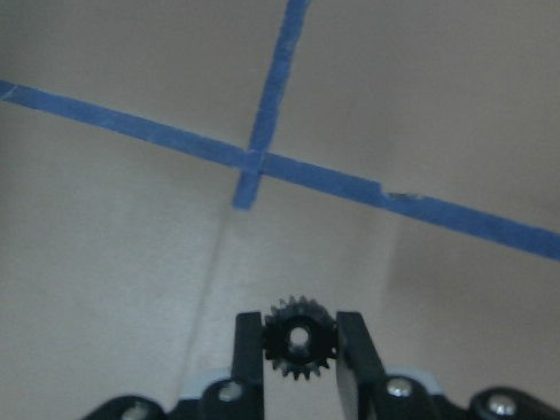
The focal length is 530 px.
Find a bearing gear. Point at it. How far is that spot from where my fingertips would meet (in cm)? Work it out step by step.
Where the fingertips would meet: at (298, 347), depth: about 16.0 cm
Bearing gear: at (298, 327), depth: about 14.8 cm
Forward = object depth - fingertip depth = 14.8 - 16.0 = -1.2 cm
Right of the fingertips: about -0.1 cm
Down from the fingertips: about -1.0 cm
Distance = sqrt(forward^2 + right^2 + down^2) = sqrt((-1.2)^2 + (-0.1)^2 + (-1.0)^2) = 1.6 cm
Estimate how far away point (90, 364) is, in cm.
25.1
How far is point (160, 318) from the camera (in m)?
0.242
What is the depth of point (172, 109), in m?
0.247
